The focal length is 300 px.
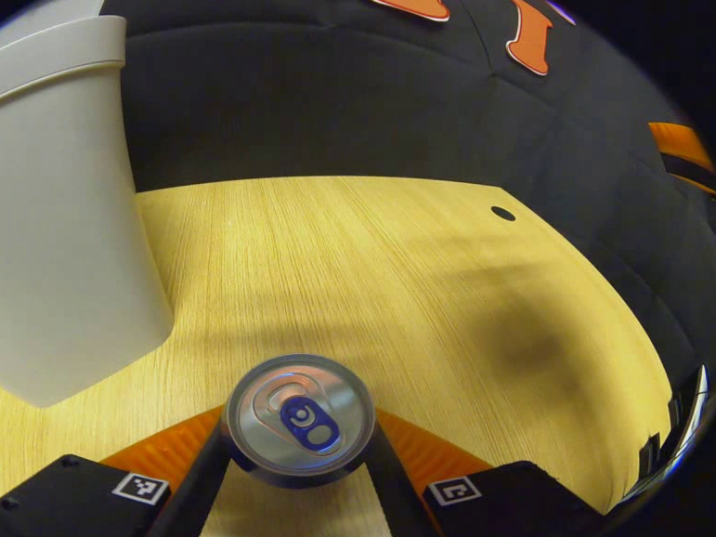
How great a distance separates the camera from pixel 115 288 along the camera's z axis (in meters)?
0.14

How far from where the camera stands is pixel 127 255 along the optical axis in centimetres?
14.3

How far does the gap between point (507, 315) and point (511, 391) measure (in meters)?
0.10

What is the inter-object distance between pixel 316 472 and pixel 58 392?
0.693ft

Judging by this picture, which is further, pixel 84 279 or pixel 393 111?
pixel 393 111

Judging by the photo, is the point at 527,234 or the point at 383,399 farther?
the point at 527,234

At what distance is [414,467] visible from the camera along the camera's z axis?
8.7 cm

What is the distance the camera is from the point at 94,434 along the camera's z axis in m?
0.11

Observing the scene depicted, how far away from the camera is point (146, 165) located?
31.7 centimetres

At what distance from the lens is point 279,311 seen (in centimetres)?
23.9

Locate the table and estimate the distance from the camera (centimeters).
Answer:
(370, 259), 31.4 centimeters

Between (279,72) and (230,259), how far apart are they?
28.5 cm

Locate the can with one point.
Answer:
[300,416]

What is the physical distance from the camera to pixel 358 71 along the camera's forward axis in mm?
329

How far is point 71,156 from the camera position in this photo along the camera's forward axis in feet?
0.27

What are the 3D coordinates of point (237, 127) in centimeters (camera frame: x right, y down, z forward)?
(-15.1, -22.3, 33.9)

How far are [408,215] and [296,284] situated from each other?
0.21 m

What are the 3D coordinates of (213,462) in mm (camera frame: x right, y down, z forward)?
(-53, 88, 84)

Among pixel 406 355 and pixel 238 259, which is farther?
pixel 238 259

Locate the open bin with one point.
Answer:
(15,229)
